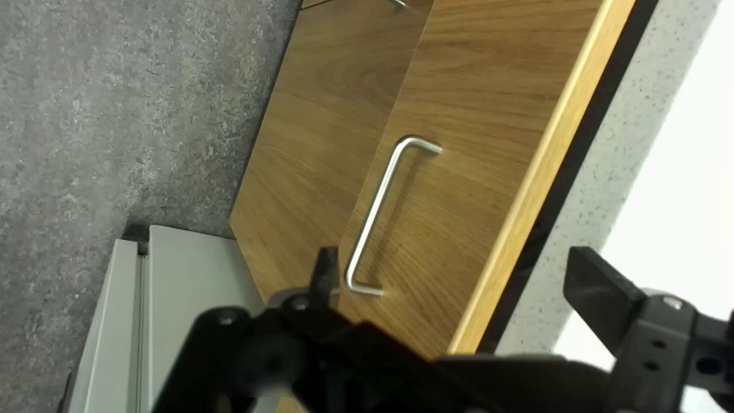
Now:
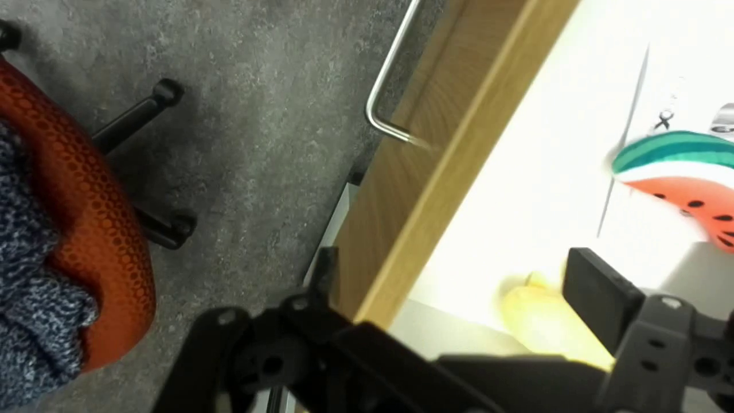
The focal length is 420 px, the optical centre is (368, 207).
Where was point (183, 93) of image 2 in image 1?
out of view
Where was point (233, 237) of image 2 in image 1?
out of view
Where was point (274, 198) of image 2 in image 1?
[25, 271]
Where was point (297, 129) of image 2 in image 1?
[42, 184]
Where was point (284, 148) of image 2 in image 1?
[28, 209]
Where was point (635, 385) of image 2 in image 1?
on the gripper
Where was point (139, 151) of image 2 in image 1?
out of view
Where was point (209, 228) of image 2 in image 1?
out of view
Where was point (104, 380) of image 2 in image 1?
out of view
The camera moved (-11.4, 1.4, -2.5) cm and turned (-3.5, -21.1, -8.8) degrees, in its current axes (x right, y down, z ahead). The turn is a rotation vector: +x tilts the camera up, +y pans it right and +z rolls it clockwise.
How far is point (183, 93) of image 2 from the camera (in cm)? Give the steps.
In image 1: out of view, so can't triangulate
Estimated depth ≈ 101.5 cm
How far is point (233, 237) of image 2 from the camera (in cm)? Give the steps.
In image 1: out of view, so can't triangulate
Estimated depth ≈ 118.2 cm
